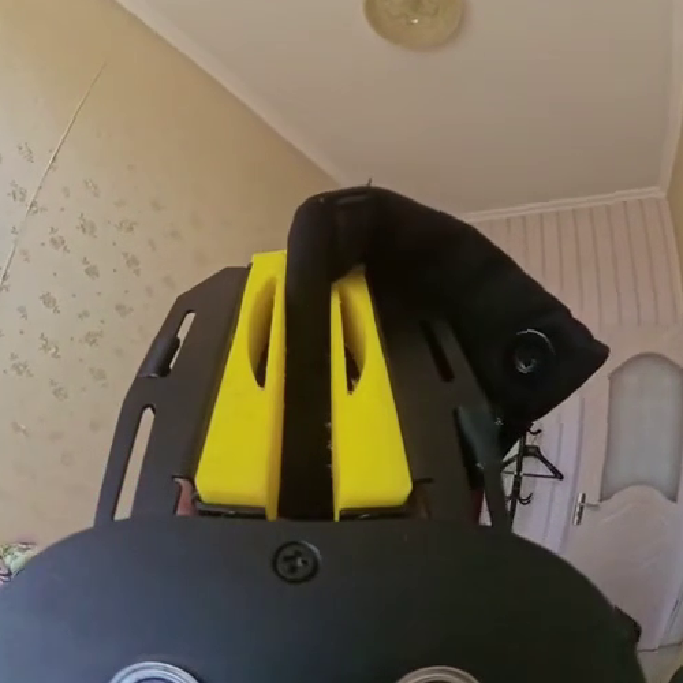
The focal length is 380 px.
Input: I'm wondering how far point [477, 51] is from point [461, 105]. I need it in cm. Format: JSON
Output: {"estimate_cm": 34.1}
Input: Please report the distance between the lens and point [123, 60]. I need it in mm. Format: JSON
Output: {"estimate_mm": 1200}
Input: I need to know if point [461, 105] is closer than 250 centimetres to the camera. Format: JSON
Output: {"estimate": true}
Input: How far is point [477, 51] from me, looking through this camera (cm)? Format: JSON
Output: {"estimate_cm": 133.8}
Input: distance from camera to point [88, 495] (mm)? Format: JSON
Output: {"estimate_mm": 1219}
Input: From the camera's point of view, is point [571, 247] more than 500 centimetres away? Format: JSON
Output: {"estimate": false}
